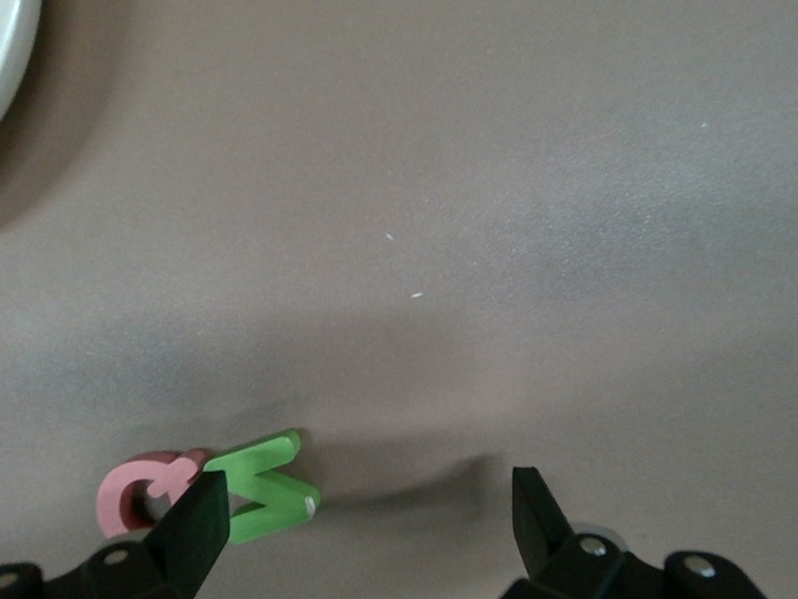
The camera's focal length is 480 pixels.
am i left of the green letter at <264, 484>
No

